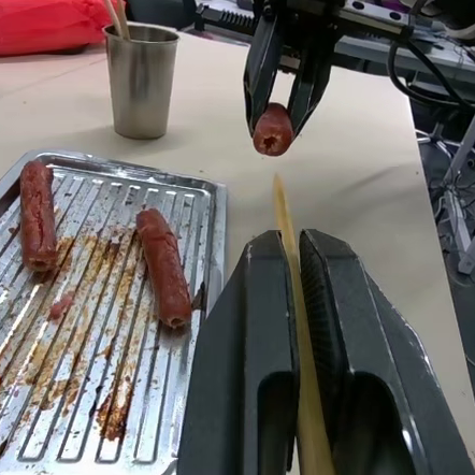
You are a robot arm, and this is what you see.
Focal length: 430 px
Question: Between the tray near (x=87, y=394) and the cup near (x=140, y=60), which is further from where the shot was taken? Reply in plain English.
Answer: Between the cup near (x=140, y=60) and the tray near (x=87, y=394), the greater distance from the camera belongs to the cup.

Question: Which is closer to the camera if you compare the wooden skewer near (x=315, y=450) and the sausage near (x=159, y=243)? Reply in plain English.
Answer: From the camera's viewpoint, the closer of the wooden skewer near (x=315, y=450) and the sausage near (x=159, y=243) is the wooden skewer.

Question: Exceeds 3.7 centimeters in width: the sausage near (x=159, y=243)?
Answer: No.

